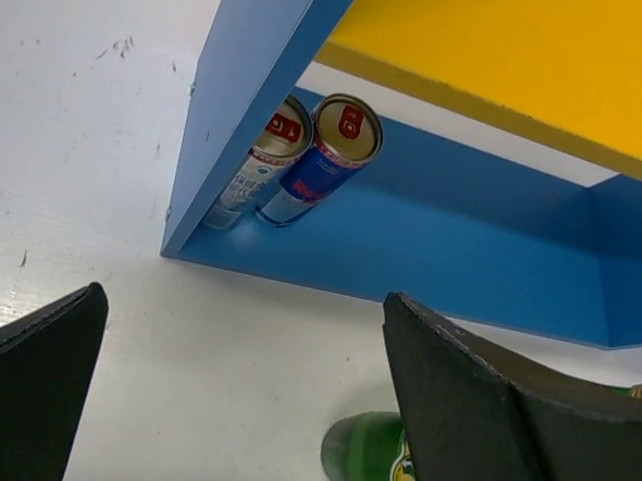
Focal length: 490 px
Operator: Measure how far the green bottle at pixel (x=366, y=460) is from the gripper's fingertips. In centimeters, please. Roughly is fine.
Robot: Approx. 25 cm
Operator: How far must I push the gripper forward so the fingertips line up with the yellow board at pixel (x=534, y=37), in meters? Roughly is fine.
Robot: Approx. 0.12 m
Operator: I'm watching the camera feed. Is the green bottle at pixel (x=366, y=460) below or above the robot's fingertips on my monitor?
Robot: Below
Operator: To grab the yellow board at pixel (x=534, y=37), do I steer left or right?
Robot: Right
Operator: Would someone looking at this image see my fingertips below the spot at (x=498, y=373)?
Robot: No
